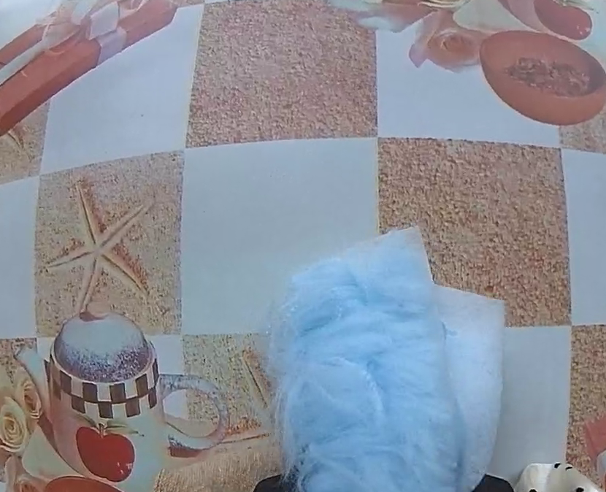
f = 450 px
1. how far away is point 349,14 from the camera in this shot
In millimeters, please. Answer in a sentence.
Looking through the camera, point 349,14 is about 152 millimeters away.
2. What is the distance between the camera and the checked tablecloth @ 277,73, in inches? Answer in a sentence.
Seen from the camera, the checked tablecloth @ 277,73 lies at a depth of 6.0 inches.
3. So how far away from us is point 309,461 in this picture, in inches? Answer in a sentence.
Point 309,461 lies at roughly 3.3 inches from the camera.
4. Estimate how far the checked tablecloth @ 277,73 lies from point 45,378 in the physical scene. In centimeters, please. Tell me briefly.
Straight-line distance, point 45,378 to the checked tablecloth @ 277,73: 14.0 centimeters.
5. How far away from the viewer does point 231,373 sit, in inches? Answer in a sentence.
Measured from the camera, point 231,373 is 5.5 inches away.
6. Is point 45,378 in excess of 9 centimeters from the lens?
Yes.
